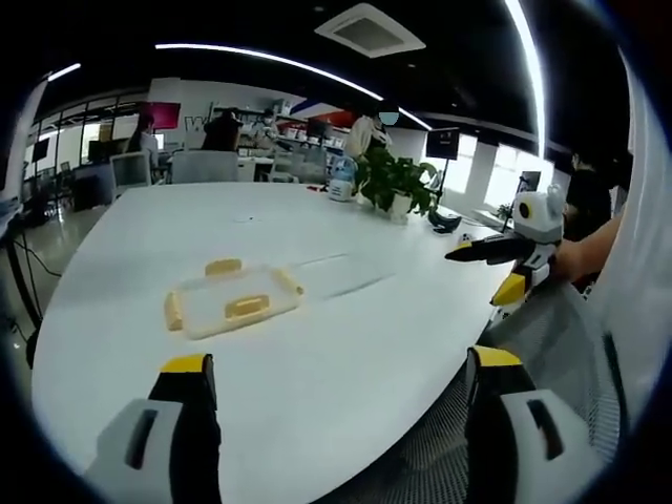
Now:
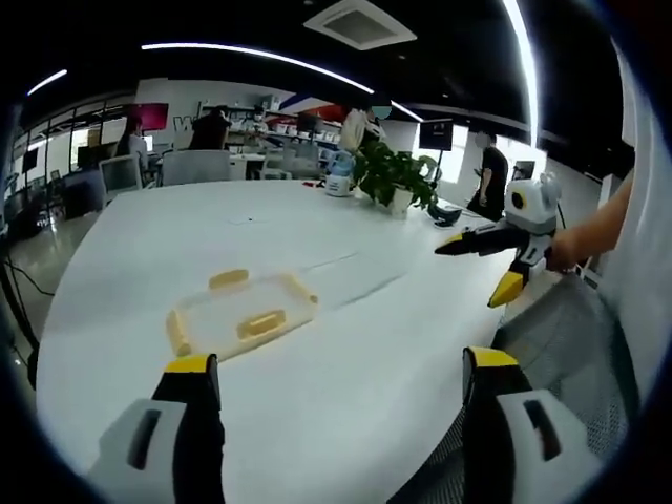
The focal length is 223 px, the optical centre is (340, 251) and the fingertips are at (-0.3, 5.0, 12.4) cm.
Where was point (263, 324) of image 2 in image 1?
[247, 306]
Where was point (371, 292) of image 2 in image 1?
[358, 288]
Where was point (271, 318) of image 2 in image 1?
[256, 302]
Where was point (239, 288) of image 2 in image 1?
[233, 276]
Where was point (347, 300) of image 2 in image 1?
[332, 293]
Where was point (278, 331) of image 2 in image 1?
[262, 314]
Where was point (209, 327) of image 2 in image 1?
[201, 307]
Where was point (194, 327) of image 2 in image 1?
[187, 306]
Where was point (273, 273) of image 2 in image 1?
[265, 266]
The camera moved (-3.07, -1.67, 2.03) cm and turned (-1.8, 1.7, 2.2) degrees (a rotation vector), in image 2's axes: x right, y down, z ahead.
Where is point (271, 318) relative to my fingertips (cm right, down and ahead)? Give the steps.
In image 1: (256, 302)
Lens distortion: too large to triangulate
Depth ≈ 22.7 cm
Right of the camera ≈ -7.6 cm
Down from the camera ≈ 7.3 cm
Offset = (right, down, depth) - fingertips = (-7.6, 7.3, 22.7) - (-0.3, 5.0, 12.4) = (-7.3, 2.3, 10.3) cm
Between the fingers? no
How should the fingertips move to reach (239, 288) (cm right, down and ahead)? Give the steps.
In image 1: (233, 276)
Lens distortion: small
With the camera's turn undone = (233, 276) rotated by (1.8, -1.7, -2.2) degrees = (226, 274)
Parallax in y = 274 - 288 = -14 px
Pixels from centre = 274 - 251 = 23 px
Depth = (focal length × move down - pixels from centre × move ahead) / parallax = (223 × (-1.67) - 23 × 2.03) / (-14) = (-372.41 - 46.69) / (-14) = -419.1 / (-14) = 29.9 cm
Right of the camera ≈ -14.8 cm
Down from the camera ≈ 5.3 cm
Offset = (right, down, depth) - fingertips = (-14.8, 5.3, 29.9) - (-0.3, 5.0, 12.4) = (-14.5, 0.3, 17.5) cm
Between the fingers? no
